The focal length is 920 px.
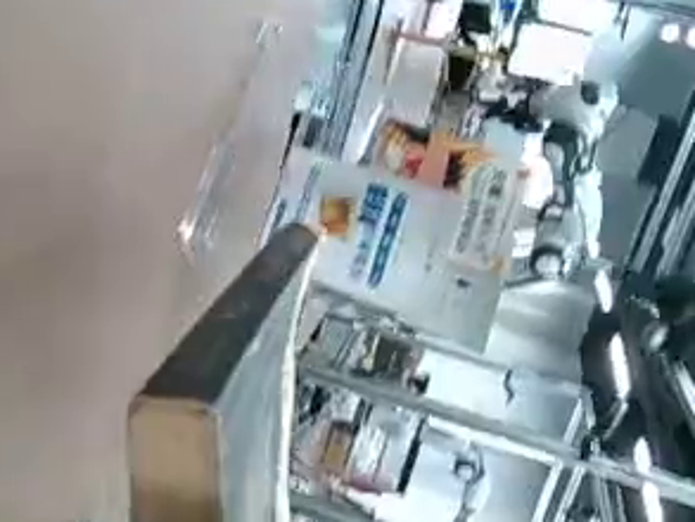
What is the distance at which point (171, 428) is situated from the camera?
0.12m

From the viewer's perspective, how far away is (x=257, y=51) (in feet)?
4.13

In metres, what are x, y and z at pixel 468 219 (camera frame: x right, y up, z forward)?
(0.160, 0.054, 1.272)

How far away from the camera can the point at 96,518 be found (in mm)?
1141

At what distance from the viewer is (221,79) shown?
3.737 ft

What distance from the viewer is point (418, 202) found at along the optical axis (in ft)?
4.08

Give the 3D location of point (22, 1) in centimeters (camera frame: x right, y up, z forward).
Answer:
(-22.4, 17.9, 62.8)

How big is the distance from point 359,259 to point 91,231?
1.425ft

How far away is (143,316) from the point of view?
43.02 inches

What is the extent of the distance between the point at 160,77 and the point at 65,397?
340mm

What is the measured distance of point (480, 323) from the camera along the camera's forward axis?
124.7cm

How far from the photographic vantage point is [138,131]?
0.91 m

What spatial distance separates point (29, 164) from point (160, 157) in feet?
0.97

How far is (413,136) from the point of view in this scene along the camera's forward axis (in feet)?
4.26

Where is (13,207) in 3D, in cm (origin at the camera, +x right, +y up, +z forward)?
(-25.9, 4.2, 69.6)
